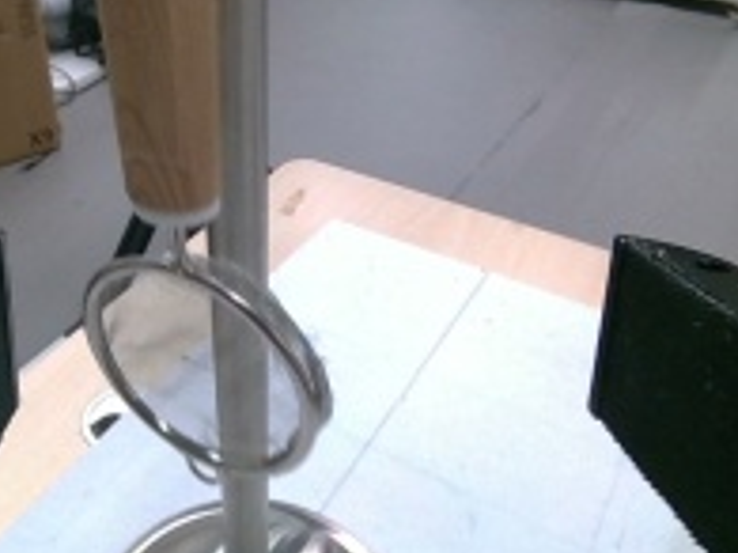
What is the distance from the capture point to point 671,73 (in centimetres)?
256.6

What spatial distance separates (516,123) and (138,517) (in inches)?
77.55

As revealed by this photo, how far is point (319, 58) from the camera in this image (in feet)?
8.242

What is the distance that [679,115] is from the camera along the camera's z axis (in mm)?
2353

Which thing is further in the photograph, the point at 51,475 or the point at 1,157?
the point at 1,157

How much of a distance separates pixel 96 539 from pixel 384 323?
0.240 m

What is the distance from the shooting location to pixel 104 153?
76.86 inches

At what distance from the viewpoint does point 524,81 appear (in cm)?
245.9

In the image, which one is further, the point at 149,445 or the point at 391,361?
the point at 391,361

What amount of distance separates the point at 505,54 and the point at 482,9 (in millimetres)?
400

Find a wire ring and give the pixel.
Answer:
(210, 365)

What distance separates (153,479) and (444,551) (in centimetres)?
15.8

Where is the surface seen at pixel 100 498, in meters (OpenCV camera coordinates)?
(-0.145, 0.120, 0.432)

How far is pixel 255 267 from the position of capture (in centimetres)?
24.6

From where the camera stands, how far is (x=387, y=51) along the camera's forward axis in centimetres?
259.2

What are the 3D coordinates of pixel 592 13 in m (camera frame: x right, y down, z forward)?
(0.746, -0.903, 2.940)

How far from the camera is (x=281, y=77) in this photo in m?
2.400

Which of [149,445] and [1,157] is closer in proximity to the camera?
[149,445]
